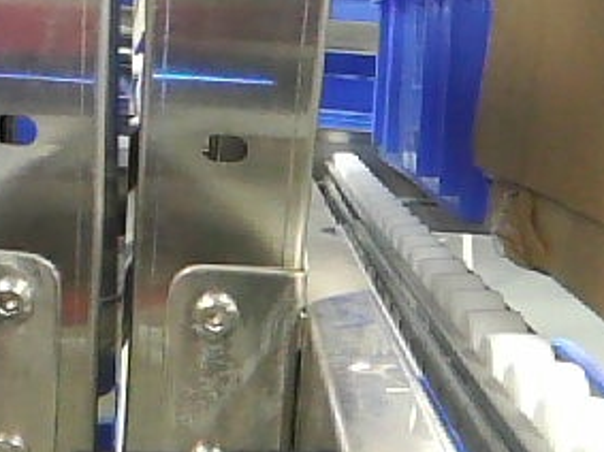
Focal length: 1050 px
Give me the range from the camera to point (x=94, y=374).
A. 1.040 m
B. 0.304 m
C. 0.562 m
B

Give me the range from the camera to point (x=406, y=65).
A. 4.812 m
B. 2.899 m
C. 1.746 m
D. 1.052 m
D

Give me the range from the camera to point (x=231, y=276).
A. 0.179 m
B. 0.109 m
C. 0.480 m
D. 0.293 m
D

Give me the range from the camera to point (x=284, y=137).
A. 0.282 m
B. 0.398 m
A

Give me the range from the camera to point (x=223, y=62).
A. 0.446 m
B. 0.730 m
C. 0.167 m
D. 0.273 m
D

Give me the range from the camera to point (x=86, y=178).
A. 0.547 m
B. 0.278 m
B

